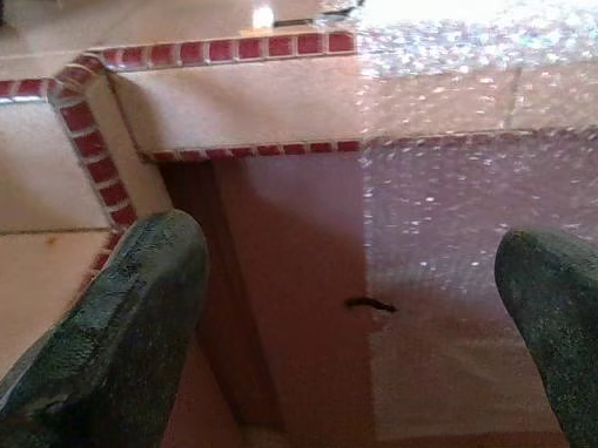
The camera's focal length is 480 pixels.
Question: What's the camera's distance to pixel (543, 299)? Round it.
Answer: It's roughly 3 in from the lens.

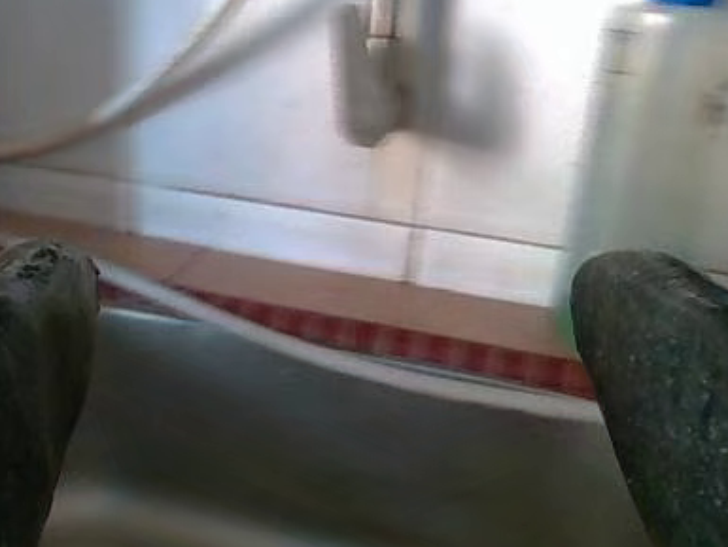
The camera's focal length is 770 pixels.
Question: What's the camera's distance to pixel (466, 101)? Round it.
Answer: It's roughly 17 in from the lens.

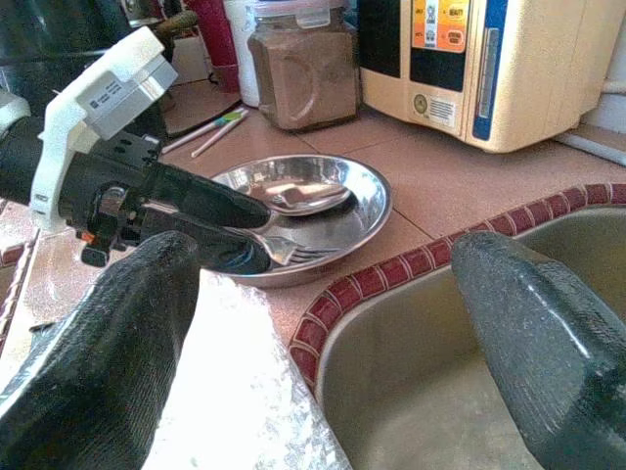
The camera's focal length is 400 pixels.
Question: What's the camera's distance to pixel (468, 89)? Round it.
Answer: It's roughly 13 in from the lens.

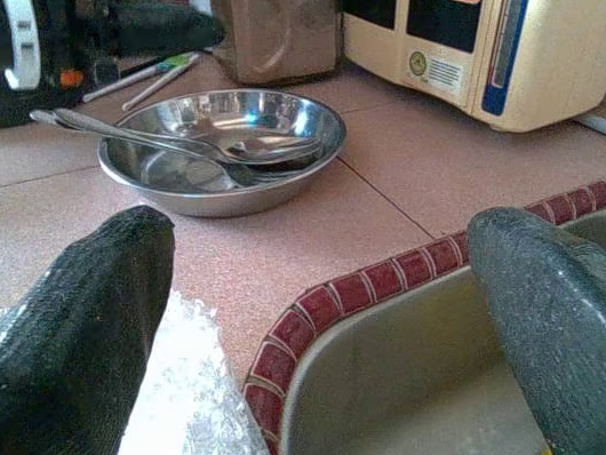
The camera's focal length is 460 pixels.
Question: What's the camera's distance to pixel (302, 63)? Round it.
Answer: It's roughly 17 in from the lens.

